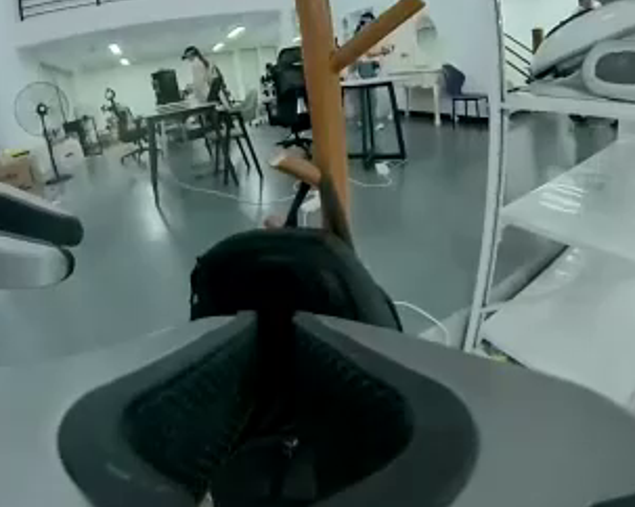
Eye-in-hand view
From where the picture was taken, the bag located at (x=283, y=277) is about 0.3 meters away.
The spot at pixel (x=5, y=13) lies at roughly 2.6 meters from the camera.
Comparing the spot at pixel (x=296, y=139) with the spot at pixel (x=485, y=340), the object at greater depth is the spot at pixel (x=296, y=139).
